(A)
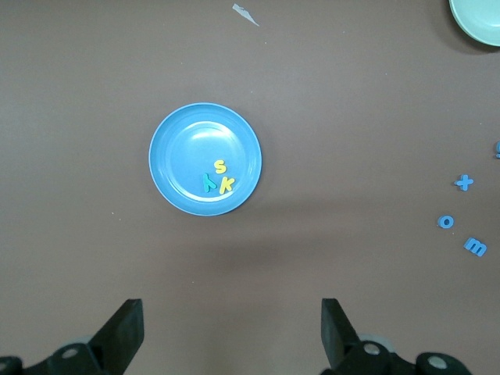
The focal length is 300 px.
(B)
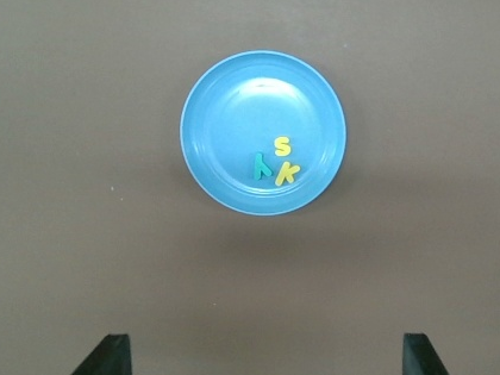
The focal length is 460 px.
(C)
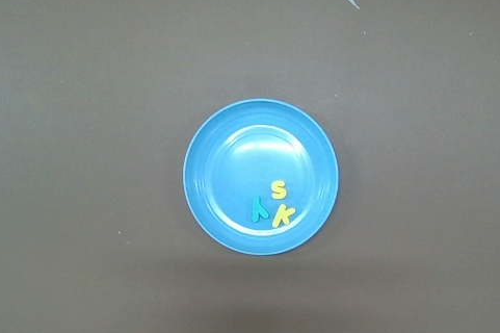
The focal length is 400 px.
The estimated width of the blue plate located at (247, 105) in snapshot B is 199 millimeters.
